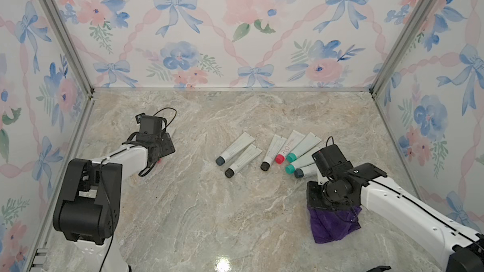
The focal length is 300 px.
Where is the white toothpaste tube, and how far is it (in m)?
(310, 139), 1.071 m
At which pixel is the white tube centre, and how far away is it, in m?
(246, 140), 1.075 m
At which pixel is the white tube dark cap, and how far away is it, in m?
(253, 152), 1.035 m
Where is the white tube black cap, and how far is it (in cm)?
(265, 164), 98.7 cm
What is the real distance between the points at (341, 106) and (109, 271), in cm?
98.5
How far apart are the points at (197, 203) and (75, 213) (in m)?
0.473
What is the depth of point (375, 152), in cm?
104.5
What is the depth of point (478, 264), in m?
0.412
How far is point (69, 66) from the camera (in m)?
1.129
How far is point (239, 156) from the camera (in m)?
1.014
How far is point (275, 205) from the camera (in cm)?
92.4
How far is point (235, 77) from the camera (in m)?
1.229
